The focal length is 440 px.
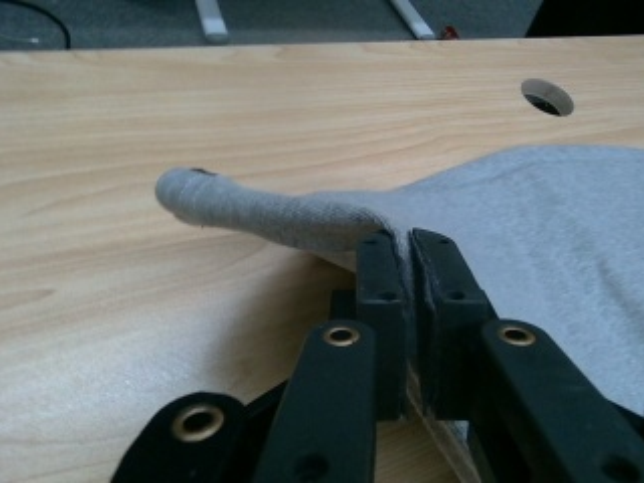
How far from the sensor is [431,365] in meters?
0.083

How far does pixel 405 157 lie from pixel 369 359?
0.797ft

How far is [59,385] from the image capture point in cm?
18.5

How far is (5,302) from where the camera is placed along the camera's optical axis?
201 mm

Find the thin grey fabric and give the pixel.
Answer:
(284, 216)

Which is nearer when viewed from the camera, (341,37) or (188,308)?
(188,308)

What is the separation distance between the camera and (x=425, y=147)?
301 millimetres

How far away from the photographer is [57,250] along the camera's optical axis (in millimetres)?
219

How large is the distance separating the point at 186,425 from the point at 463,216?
0.758 ft

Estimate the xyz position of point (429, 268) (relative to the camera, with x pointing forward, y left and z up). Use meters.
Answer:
(0.090, -0.023, -0.006)

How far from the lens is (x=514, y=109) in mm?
344

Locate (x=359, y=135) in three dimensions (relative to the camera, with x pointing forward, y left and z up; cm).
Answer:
(29.7, -2.6, 7.2)

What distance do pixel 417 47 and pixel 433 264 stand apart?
0.335 metres

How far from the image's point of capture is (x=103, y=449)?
0.175 m

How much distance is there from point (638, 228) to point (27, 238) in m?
0.358

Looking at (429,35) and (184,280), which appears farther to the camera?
(429,35)

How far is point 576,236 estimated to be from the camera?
26.2cm

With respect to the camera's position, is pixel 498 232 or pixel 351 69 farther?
pixel 351 69
